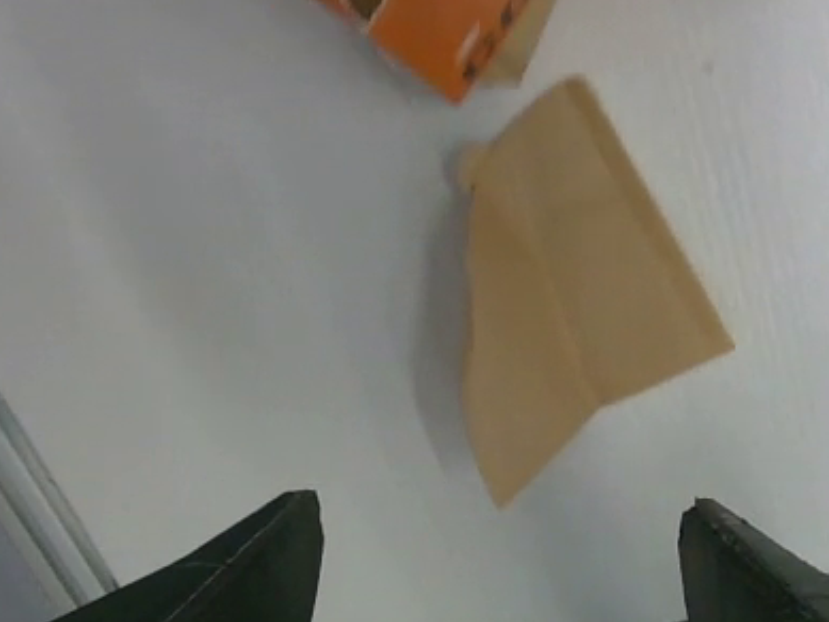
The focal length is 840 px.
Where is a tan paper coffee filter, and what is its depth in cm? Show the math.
Pixel: (591, 307)
Edge pixels: (467, 160), (604, 404)
Size in the image = √((604 − 467)² + (404 − 160)²) = 280 px
True size ≈ 10.6 cm
Depth = focal length × true size / size in the image = 840 × 10.6 / 280 = 31.8 cm
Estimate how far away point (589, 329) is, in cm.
31.7
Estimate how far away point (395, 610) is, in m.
0.365
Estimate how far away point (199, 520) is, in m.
0.346
